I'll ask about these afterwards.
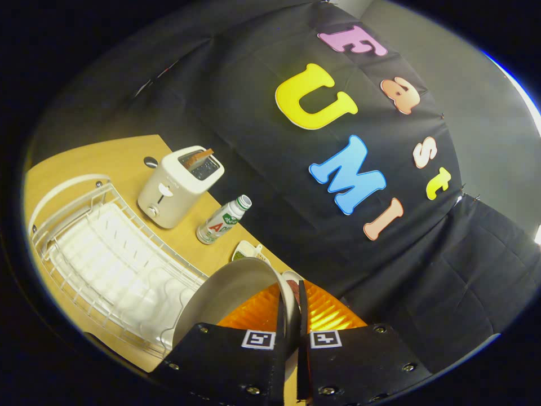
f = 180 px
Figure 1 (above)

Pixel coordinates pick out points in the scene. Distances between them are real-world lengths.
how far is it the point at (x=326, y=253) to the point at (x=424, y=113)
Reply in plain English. Straight line: 43.9 in.
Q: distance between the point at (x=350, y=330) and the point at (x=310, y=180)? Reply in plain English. Best guess: 30.9 in.
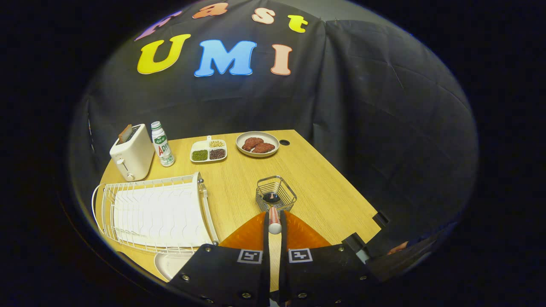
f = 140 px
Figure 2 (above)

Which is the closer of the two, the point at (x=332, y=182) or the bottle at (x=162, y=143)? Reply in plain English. The closer one is the bottle at (x=162, y=143).
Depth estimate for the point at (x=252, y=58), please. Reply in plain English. That's 24.4 in.
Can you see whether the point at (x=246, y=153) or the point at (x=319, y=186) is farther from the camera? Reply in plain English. The point at (x=246, y=153) is deeper.
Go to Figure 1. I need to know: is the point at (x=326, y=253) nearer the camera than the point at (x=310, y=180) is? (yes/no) no
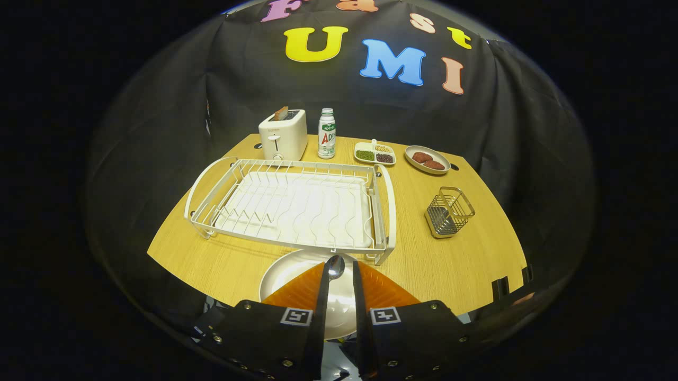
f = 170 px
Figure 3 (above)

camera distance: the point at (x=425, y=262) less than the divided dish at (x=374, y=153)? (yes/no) yes
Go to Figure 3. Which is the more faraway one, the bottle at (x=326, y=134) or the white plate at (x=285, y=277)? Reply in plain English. That would be the bottle.
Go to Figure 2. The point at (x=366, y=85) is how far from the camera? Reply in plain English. The depth is 24.2 in.
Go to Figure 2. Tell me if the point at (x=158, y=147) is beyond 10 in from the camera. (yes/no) yes
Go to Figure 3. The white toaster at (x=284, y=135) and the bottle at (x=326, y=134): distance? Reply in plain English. About 5.2 in apart.
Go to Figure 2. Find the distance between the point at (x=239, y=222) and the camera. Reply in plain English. Looks like 12.7 in.
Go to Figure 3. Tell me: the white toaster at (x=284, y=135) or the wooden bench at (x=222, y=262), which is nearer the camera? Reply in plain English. That's the wooden bench.
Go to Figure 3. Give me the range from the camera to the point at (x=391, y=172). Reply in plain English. 22.9 in.
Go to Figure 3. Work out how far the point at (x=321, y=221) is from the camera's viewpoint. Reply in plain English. Around 14.9 in.
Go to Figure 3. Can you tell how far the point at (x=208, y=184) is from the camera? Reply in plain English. Approximately 17.2 in.
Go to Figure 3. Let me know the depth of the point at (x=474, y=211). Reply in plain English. 11.6 in from the camera.
